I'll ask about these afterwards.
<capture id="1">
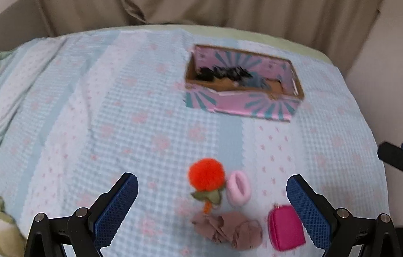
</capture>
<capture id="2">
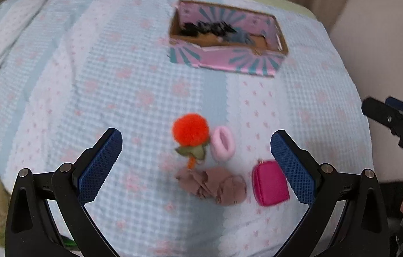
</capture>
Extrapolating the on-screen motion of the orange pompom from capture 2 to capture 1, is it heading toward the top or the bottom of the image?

the bottom

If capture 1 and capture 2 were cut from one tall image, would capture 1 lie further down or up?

up

